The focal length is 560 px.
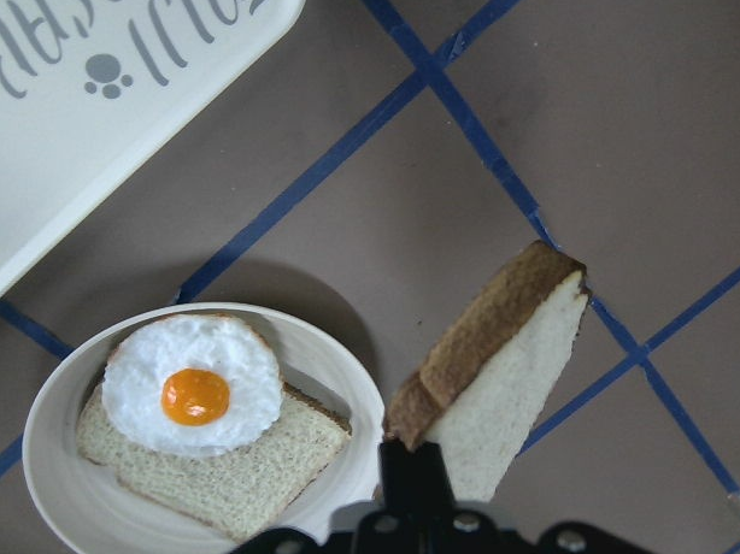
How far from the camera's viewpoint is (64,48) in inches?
9.72

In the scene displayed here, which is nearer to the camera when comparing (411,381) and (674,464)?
(411,381)

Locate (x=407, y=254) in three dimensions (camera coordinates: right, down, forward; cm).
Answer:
(2.2, -1.3, 31.8)

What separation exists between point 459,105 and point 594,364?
198 millimetres

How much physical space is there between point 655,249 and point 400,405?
0.844ft

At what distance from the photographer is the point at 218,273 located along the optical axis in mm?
301

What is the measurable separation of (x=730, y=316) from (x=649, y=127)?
0.510 ft

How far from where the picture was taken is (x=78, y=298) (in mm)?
292

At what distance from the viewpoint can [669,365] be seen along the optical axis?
1.268 feet

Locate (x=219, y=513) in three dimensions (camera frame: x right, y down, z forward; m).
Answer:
(-0.090, 0.143, 0.337)

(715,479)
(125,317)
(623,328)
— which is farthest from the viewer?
(715,479)

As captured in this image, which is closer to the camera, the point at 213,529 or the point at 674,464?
the point at 213,529

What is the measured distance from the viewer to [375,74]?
27.7 centimetres

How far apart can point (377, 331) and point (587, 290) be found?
0.17 m

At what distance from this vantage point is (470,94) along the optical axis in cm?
29.0

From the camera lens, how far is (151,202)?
0.28m

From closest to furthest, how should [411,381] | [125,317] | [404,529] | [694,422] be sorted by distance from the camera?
[404,529], [411,381], [125,317], [694,422]

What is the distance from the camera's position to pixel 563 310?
17.8 centimetres

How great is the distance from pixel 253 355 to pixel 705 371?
31.5cm

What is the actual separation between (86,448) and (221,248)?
13.3 centimetres

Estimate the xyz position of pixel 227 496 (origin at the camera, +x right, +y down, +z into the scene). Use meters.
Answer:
(-0.085, 0.131, 0.334)

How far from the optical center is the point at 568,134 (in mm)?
308

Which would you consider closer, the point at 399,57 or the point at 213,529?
the point at 399,57
